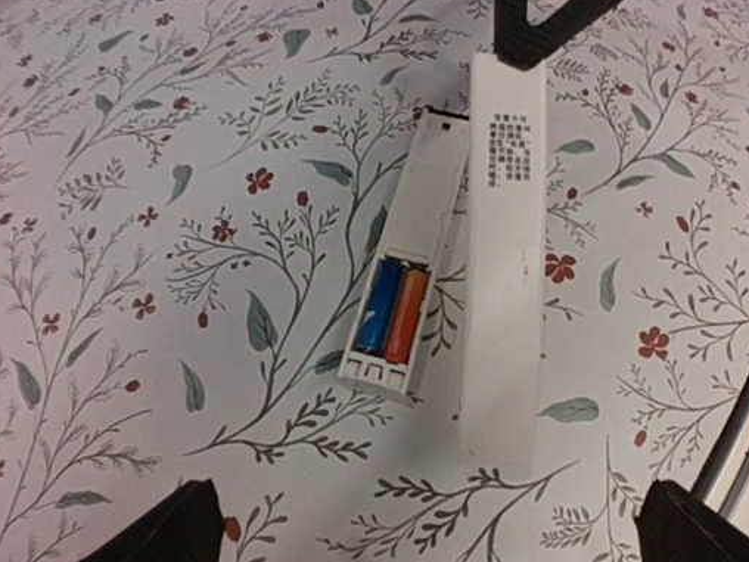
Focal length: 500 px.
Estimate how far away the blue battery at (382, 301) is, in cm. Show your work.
True span ≈ 4.3 cm
Opposite edges: (368, 352), (394, 259)
Span in pixels = sqrt((394 - 368)^2 + (352 - 259)^2) = 97 px
Depth = focal length * true span / span in pixels = 500 * 4.3 / 97 = 22.2 cm
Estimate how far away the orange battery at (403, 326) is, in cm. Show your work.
True span ≈ 4.3 cm
Opposite edges: (395, 363), (418, 270)
Span in pixels = sqrt((418 - 395)^2 + (363 - 270)^2) = 96 px
Depth = focal length * true span / span in pixels = 500 * 4.3 / 96 = 22.4 cm
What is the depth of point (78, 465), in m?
0.191
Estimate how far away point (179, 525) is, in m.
0.076
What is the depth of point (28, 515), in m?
0.175
